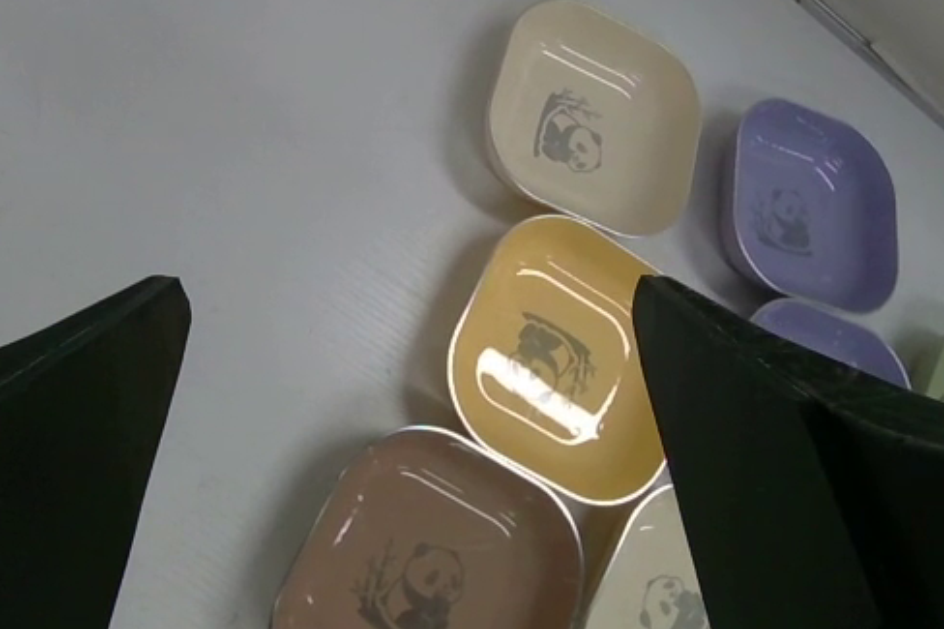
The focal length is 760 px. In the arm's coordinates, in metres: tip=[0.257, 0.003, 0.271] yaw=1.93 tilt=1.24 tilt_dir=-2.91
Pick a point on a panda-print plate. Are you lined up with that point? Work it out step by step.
Panda-print plate: pixel (592, 113)
Where the gripper would land if lowered straight down: (246, 398)
Offset right in the image ≈ 0.211 m
Offset up in the image ≈ 0.189 m
Image right, in the arm's axes = (cos(yaw), sin(yaw)) = (cos(1.93), sin(1.93)) = (-0.352, 0.936)
Image up, in the arm's axes = (-sin(yaw), cos(yaw)) = (-0.936, -0.352)
Move = offset right × image right + offset up × image up = 0.211 × (-0.352, 0.936) + 0.189 × (-0.936, -0.352) = (-0.251, 0.131) m
New position = tip + move = (0.257, 0.003) + (-0.251, 0.131) = (0.006, 0.134) m
Length of the move = √((-0.251)² + 0.131²) = 0.283 m
Lined up (within 0.02 m)? 0.283 ≥ 0.02, so no
